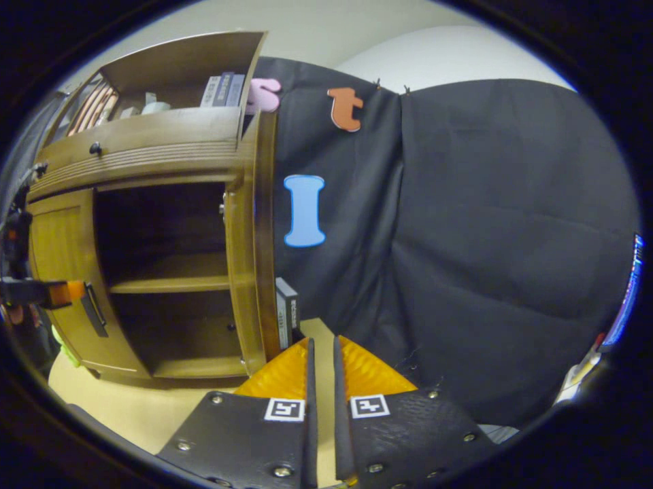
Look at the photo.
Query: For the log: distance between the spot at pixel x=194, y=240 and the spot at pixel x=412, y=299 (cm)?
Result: Approximately 87.8 centimeters
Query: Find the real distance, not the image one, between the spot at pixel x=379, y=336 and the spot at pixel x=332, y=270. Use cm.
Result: Approximately 50.7 centimeters
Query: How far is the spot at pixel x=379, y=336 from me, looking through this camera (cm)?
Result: Approximately 100.9 centimeters
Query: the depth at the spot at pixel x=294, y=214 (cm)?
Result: Approximately 79.3 centimeters
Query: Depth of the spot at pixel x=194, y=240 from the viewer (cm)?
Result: Approximately 63.8 centimeters
